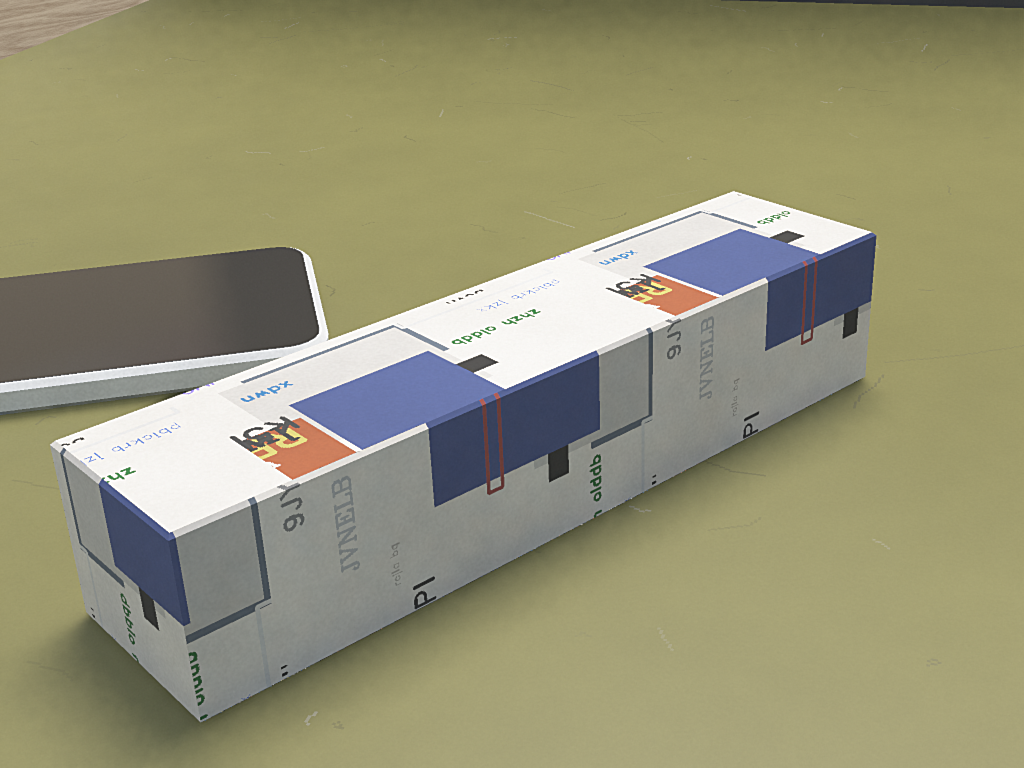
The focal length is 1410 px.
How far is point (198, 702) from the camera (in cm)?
23.1
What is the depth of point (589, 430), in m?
0.274
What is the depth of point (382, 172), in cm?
48.9
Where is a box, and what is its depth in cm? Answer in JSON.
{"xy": [450, 439], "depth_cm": 25.0}
